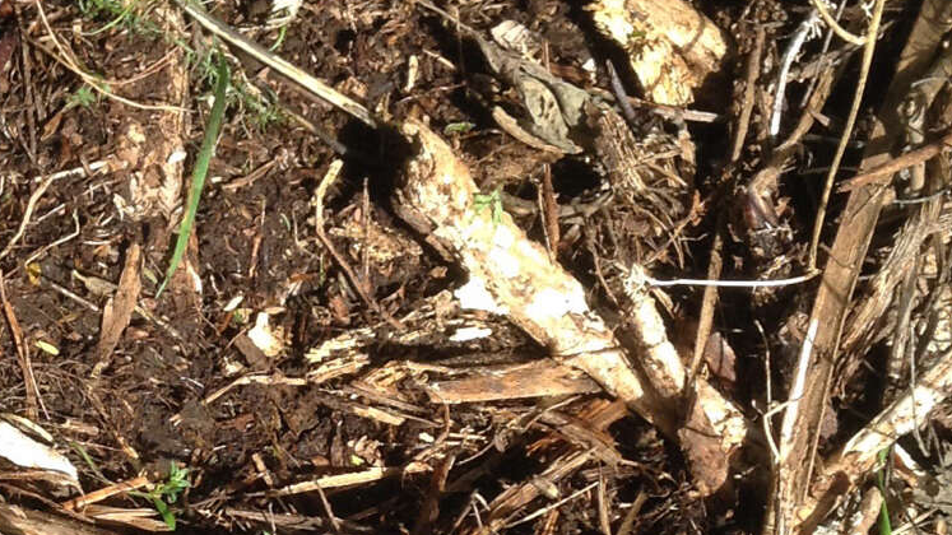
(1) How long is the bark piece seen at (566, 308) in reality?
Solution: 148 mm.
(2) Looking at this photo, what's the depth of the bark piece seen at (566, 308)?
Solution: 663 mm.
